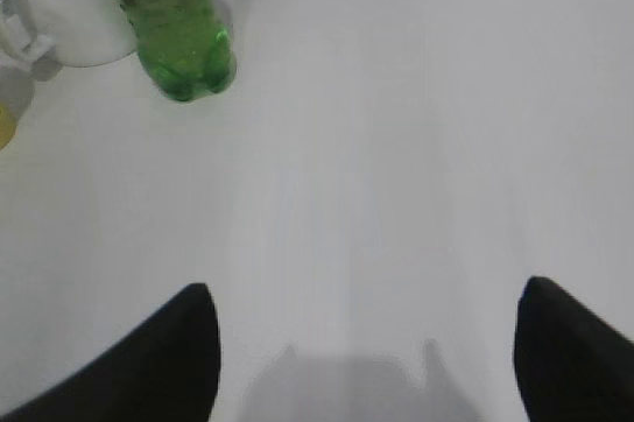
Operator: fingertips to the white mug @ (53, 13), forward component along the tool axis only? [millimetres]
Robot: roughly 280 mm
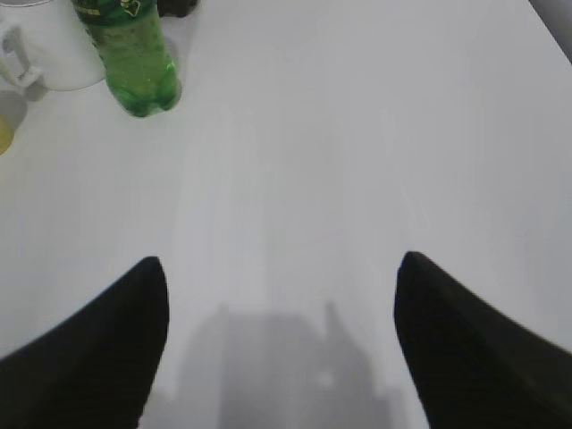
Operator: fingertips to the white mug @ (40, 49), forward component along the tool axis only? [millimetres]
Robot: roughly 280 mm
